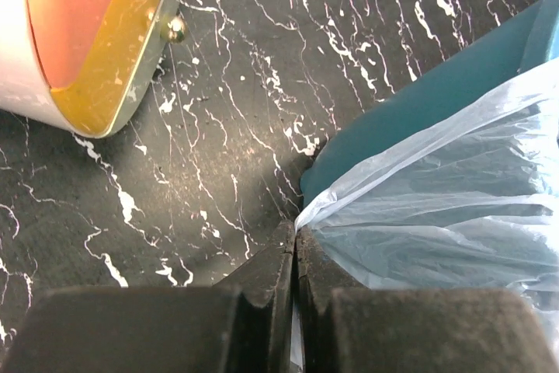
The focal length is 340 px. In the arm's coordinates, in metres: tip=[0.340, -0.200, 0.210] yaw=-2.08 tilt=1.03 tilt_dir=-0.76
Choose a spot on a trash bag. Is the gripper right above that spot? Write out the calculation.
Trash bag: pixel (401, 241)
Spot straight below the gripper: (219, 226)
Gap right in the picture ≈ 0.033 m
Gap up in the picture ≈ -0.004 m
Picture right, in the arm's axes = (cos(yaw), sin(yaw)) = (cos(-2.08), sin(-2.08)) = (-0.487, -0.873)
Picture up, in the arm's axes = (-sin(yaw), cos(yaw)) = (0.873, -0.487)
Move = gap right × picture right + gap up × picture up = 0.033 × (-0.487, -0.873) + (-0.004) × (0.873, -0.487) = (-0.020, -0.027) m
New position = tip + move = (0.340, -0.200) + (-0.020, -0.027) = (0.320, -0.227) m
Length of the move = √((-0.020)² + (-0.027)²) = 0.034 m
Lined up (within 0.02 m)? 0.034 ≥ 0.02, so no
